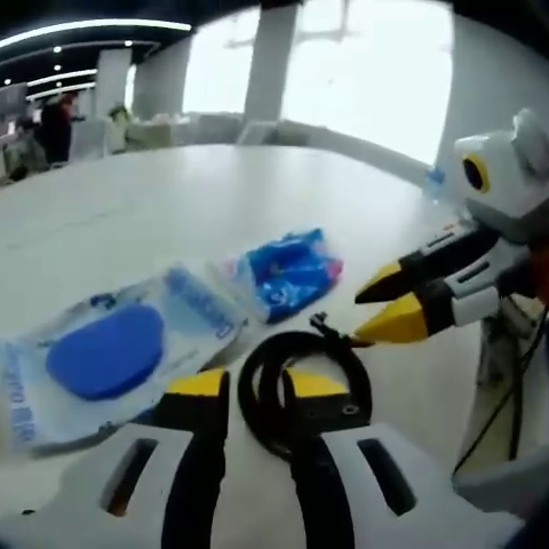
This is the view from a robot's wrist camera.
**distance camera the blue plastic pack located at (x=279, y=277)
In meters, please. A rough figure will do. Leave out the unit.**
0.26

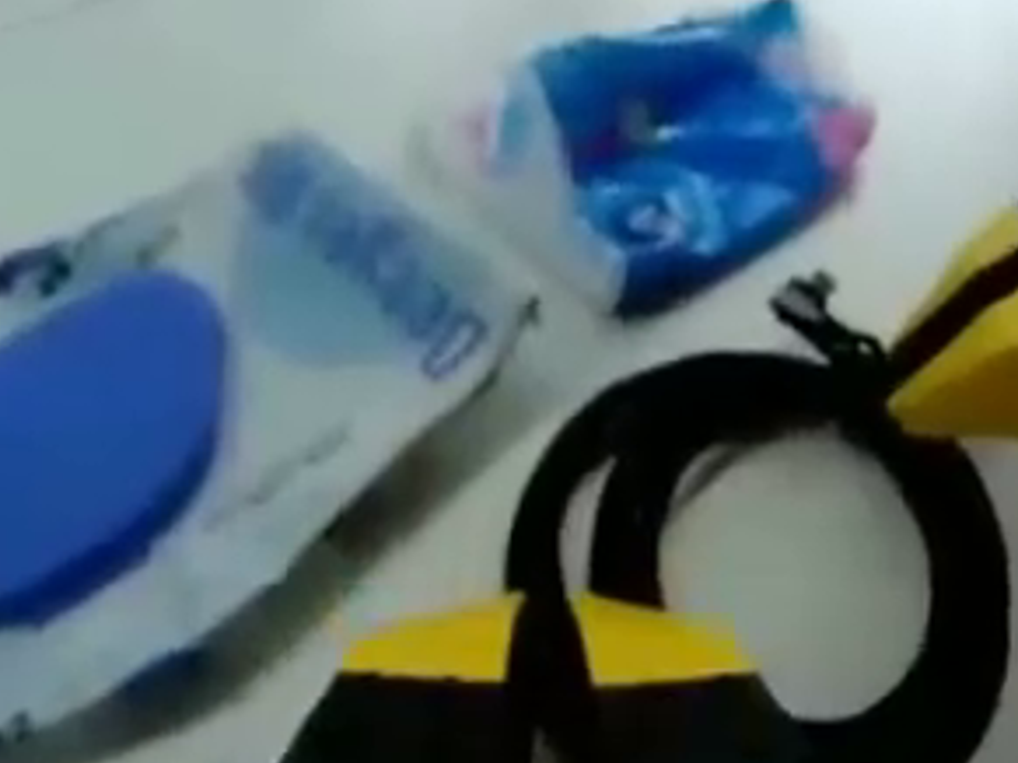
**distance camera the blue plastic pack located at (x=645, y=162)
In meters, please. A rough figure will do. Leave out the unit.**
0.21

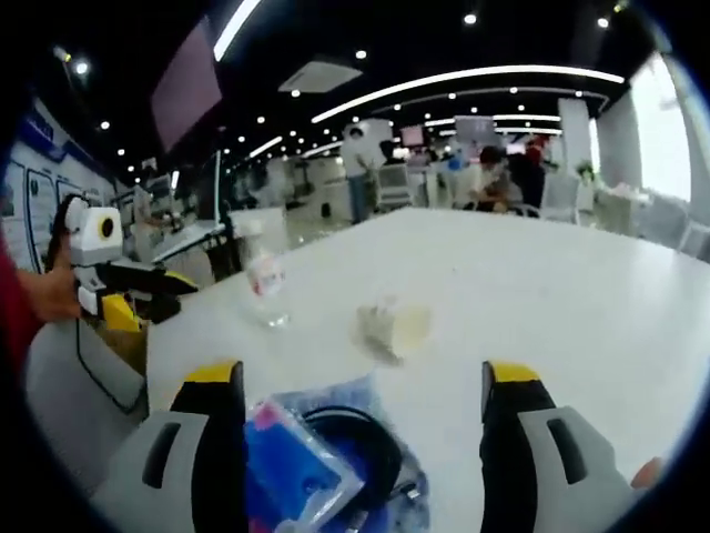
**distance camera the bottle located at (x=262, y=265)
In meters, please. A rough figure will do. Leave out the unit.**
0.34

